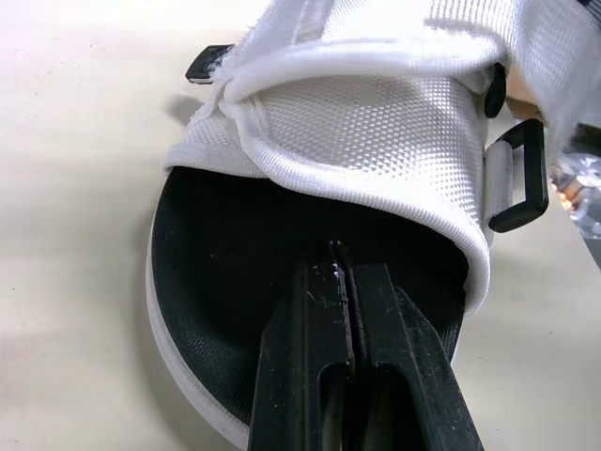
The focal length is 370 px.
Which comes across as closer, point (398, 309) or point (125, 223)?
point (398, 309)

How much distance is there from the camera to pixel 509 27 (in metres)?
0.087

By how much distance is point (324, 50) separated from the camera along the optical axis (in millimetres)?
77

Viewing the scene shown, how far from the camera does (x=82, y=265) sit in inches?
4.57

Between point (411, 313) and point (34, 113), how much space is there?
164mm

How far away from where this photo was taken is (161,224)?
103 millimetres

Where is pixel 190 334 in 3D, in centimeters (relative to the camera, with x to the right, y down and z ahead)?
(-2.8, 2.7, 8.9)

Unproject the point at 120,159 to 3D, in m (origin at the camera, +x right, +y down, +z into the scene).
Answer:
(-0.074, -0.026, 0.147)

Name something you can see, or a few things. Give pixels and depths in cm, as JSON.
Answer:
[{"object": "footbed", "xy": [236, 283], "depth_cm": 9.6}, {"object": "woven strap", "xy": [366, 141], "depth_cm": 8.1}]

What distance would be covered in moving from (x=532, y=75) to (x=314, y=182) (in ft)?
0.233

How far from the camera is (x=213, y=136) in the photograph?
103 mm

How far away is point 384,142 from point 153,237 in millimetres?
66

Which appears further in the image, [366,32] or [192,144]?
[192,144]

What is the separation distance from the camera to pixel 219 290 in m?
0.095

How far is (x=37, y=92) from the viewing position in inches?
6.06

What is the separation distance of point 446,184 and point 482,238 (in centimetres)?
1.7

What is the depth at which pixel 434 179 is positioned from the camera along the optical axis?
8.3 cm

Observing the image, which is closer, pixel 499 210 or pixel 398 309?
pixel 398 309
